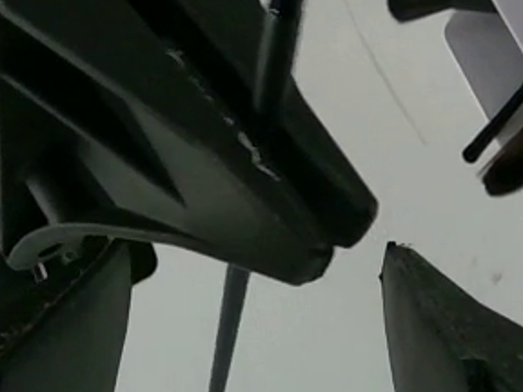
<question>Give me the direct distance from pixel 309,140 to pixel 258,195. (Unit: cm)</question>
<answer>About 1.4 centimeters.</answer>
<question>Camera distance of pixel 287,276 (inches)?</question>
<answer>About 4.9 inches.</answer>
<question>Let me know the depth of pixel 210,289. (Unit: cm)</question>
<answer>About 62.6 centimeters.</answer>
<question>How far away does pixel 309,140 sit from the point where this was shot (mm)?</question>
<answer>About 126 millimeters.</answer>
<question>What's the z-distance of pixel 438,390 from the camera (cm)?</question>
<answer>About 9.8 centimeters.</answer>
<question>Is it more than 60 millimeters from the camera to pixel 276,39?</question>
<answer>Yes.</answer>
